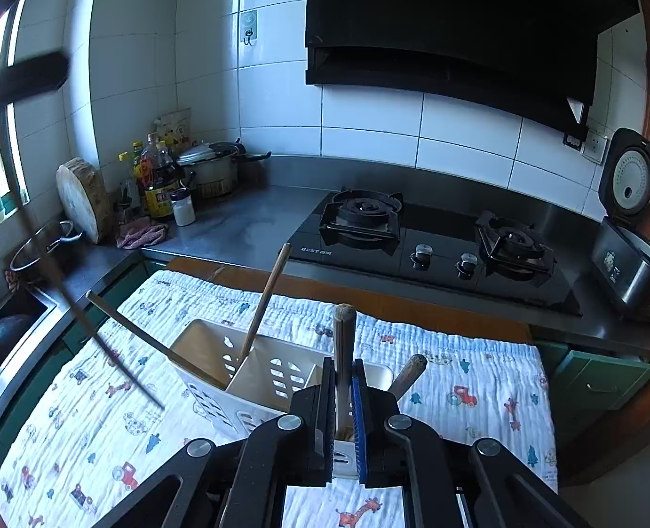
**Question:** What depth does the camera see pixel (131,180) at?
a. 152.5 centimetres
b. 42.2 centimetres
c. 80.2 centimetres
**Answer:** c.

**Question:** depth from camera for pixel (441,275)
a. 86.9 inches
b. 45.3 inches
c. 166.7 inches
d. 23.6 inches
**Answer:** d.

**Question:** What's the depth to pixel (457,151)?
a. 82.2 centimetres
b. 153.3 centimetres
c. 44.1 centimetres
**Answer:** a.

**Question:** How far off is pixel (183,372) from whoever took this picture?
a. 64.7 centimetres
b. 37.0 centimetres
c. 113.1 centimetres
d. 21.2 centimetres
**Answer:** d.

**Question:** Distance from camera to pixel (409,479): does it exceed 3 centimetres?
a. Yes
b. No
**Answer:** a.

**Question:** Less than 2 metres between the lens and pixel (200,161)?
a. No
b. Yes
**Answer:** b.

